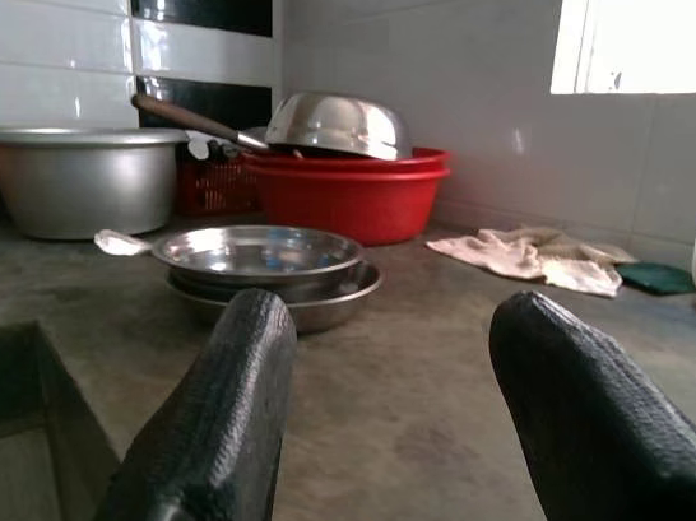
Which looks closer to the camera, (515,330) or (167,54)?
(515,330)

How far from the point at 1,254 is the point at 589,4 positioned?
75.2 centimetres

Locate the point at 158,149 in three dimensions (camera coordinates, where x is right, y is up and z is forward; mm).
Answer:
(-225, 132, 617)

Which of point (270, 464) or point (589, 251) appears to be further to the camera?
point (589, 251)

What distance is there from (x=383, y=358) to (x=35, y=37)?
81.7 centimetres

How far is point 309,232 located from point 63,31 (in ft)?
2.177

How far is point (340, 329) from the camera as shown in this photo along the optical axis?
0.389 m

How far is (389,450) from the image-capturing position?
24.9cm

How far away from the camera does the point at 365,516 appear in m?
0.205

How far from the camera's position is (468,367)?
1.109 feet

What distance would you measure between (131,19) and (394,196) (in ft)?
1.992

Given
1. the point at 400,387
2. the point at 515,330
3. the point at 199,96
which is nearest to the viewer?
the point at 515,330

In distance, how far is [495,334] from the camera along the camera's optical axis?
100 millimetres

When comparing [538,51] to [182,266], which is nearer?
[182,266]

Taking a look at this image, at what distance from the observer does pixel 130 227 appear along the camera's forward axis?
0.622m

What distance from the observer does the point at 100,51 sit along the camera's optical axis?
87.2 cm

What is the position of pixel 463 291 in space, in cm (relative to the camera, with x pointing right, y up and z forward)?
(10.9, -2.9, 49.0)

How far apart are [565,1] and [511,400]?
0.716m

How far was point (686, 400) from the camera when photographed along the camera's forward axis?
307mm

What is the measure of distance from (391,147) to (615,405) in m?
0.595

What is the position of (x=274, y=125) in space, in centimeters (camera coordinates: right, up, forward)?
(-9.4, 17.3, 66.6)

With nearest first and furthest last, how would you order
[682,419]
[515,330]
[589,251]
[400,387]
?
[682,419] < [515,330] < [400,387] < [589,251]

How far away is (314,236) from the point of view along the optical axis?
0.461 meters
